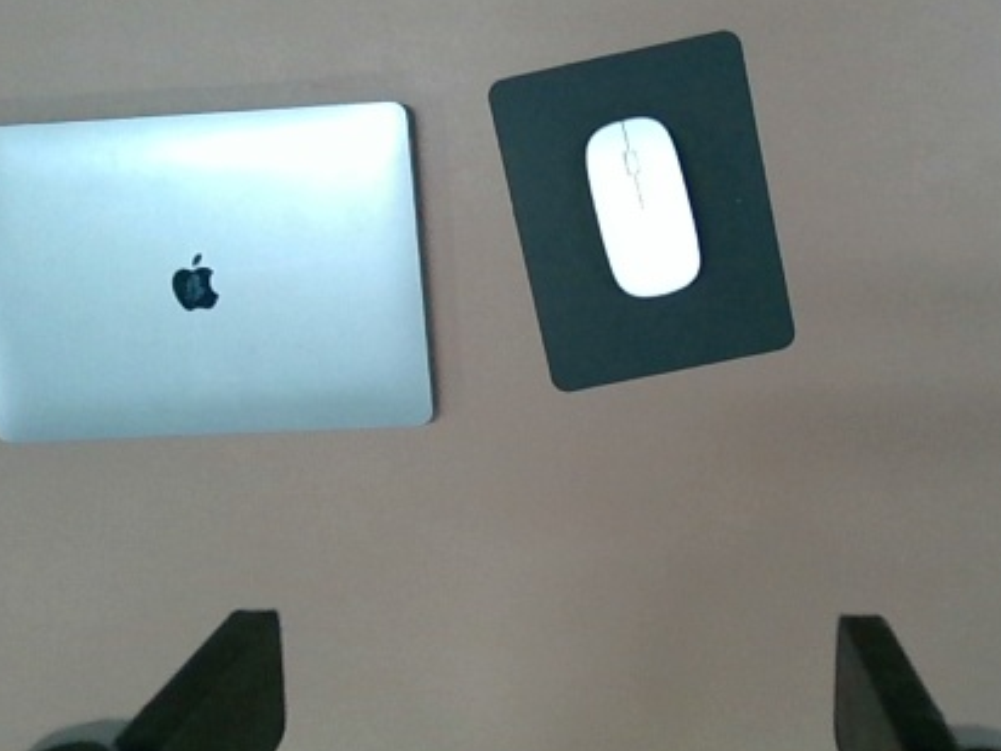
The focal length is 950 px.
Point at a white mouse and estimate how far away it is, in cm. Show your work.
Location: (635, 161)
Endpoints: (621, 123), (663, 293)
Size in pixels = sqrt((663 - 621)^2 + (293 - 123)^2) = 175 px
Physical size: about 11.1 cm
Distance from the camera = focal length * physical size / size in pixels = 950 * 11.1 / 175 = 60.3 cm
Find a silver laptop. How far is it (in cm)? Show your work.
Location: (185, 273)
Endpoints: (180, 117), (200, 434)
Size in pixels = sqrt((200 - 180)^2 + (434 - 117)^2) = 318 px
Physical size: about 21.2 cm
Distance from the camera = focal length * physical size / size in pixels = 950 * 21.2 / 318 = 63.3 cm
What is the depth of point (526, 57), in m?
0.601
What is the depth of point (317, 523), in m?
0.651
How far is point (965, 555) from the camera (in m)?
0.645
